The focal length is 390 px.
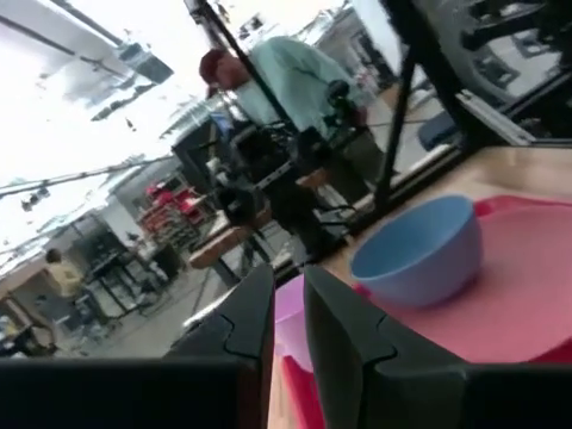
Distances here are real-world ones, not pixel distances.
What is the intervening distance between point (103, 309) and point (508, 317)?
4.928 meters

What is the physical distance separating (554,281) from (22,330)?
459.3cm

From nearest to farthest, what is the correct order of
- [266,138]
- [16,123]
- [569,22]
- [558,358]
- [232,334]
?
[232,334]
[558,358]
[266,138]
[569,22]
[16,123]

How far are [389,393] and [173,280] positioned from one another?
511.3 cm

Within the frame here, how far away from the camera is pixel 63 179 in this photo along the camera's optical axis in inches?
174.68

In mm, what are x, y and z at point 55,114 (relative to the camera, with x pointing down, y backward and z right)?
(-1172, -4336, -2716)

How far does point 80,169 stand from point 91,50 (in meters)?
1.376

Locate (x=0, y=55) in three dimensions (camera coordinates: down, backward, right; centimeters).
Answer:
(-152.0, -346.8, -272.4)

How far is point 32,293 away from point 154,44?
314.4 cm

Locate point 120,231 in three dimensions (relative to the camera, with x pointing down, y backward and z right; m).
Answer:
(0.215, -4.656, -2.059)

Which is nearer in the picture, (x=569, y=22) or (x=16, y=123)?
(x=569, y=22)

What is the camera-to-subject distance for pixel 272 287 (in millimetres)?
89

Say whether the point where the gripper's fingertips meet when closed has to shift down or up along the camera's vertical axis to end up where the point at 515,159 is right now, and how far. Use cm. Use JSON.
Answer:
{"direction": "up", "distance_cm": 10.5}

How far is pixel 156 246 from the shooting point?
4730mm

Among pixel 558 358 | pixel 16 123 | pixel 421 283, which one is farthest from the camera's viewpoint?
pixel 16 123

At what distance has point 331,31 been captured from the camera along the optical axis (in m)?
3.701

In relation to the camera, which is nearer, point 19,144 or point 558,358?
point 558,358

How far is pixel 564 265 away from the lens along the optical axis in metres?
0.353

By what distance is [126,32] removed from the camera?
412.8 centimetres

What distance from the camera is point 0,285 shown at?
391.9cm

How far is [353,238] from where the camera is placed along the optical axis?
0.777 metres

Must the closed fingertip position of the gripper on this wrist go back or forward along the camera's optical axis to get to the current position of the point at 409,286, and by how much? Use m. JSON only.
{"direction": "forward", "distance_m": 0.281}

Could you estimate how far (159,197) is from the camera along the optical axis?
4.666 metres

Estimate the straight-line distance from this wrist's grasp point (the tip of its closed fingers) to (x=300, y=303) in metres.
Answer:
0.383

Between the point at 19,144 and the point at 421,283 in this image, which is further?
the point at 19,144

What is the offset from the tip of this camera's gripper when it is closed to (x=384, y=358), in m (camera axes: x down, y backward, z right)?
(0.002, 0.049, 0.013)

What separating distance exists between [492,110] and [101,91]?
464.2cm
